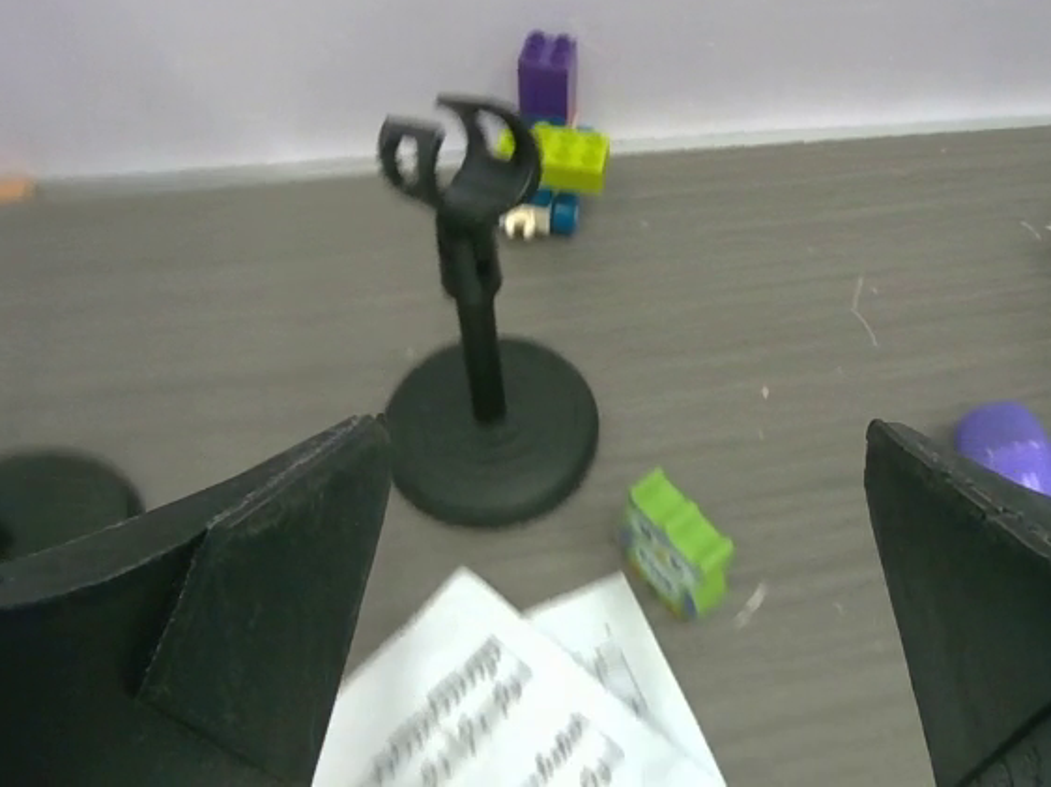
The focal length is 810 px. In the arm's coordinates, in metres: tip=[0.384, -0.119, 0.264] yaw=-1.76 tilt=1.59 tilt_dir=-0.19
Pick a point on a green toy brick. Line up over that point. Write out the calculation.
Green toy brick: at (679, 544)
Going straight down, the gripper lands at: (596, 771)
Offset right in the picture ≈ 0.030 m
Offset up in the picture ≈ 0.069 m
Picture right, in the arm's axes = (cos(yaw), sin(yaw)) = (cos(-1.76), sin(-1.76)) = (-0.188, -0.982)
Picture up, in the arm's axes = (-sin(yaw), cos(yaw)) = (0.982, -0.188)
Move = offset right · picture right + offset up · picture up = 0.030 · (-0.188, -0.982) + 0.069 · (0.982, -0.188) = (0.062, -0.042) m
Goal = tip + move = (0.384, -0.119) + (0.062, -0.042) = (0.446, -0.161) m
Distance to move = √(0.062² + (-0.042)²) = 0.075 m
Lined up before moving (within 0.02 m)? 0.075 ≥ 0.02, so no
